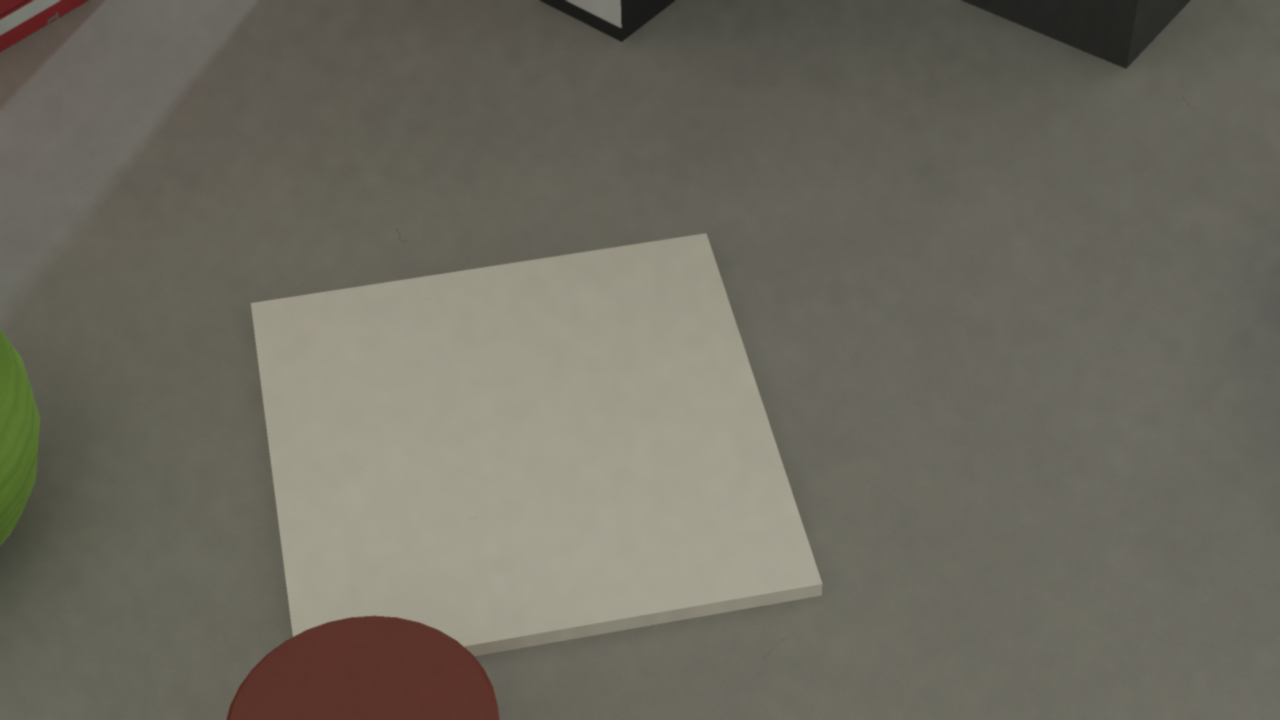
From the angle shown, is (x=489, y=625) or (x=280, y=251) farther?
(x=280, y=251)

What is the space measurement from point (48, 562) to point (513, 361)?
4.28 inches

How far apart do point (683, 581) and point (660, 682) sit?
0.023 metres

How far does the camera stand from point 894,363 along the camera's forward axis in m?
0.517

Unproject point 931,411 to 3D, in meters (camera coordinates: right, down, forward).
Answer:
(0.064, 0.011, 0.507)

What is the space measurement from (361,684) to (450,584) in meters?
0.065

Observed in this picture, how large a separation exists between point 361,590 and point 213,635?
0.031m

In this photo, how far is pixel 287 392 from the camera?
509 mm

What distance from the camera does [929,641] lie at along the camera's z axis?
464 mm

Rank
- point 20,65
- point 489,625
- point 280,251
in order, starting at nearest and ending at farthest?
point 489,625
point 280,251
point 20,65

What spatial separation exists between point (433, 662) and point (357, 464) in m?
0.092

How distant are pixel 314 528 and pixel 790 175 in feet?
0.503

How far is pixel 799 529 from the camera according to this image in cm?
47.9

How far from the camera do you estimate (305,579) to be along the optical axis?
0.472m

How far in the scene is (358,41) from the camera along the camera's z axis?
0.600 meters

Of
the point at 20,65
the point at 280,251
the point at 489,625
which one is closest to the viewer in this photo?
the point at 489,625

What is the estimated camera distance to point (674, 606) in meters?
0.466

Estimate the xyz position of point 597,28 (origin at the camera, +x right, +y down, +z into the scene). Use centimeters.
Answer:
(-1.1, -8.6, 60.0)

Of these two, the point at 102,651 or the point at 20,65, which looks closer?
the point at 102,651

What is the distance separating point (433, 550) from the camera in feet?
1.566

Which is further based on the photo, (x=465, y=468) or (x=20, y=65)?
(x=20, y=65)

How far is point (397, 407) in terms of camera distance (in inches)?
19.89

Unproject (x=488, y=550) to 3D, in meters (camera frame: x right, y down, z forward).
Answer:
(-0.031, 0.039, 0.477)
